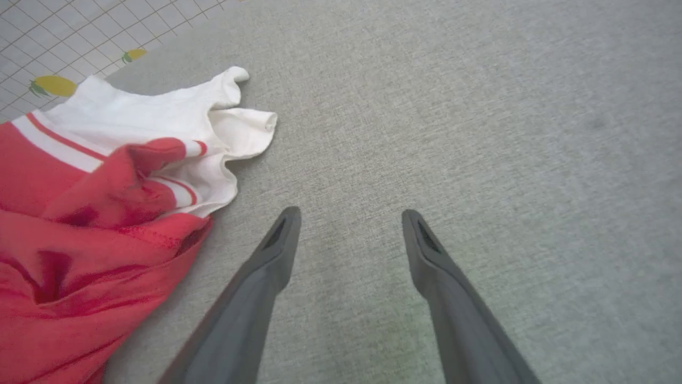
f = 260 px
**In the actual world, pixel [446, 194] is how far from pixel [613, 86]?**
approx 9.9 centimetres

**In the actual world, pixel [252, 266] is how far from pixel [490, 180]?**
approx 10.9 centimetres

**In the actual world, pixel [374, 179] is how far from pixel [557, 114]?**
approx 9.3 centimetres

**Estimate the distance between the camera and pixel [374, 179].**
I'd estimate 13.3 centimetres.

**What depth would a depth sensor at the camera report for pixel [446, 194]?**
It's roughly 12.3 centimetres from the lens.

**If I'm looking through this camera, how far away is pixel [490, 180]?**
It's roughly 12.2 centimetres from the lens.

**i need the depth for pixel [557, 114]**
Roughly 12.5 centimetres.

**For pixel [252, 266] and pixel [613, 86], which is farther from the camera?**
I'd go with pixel [613, 86].

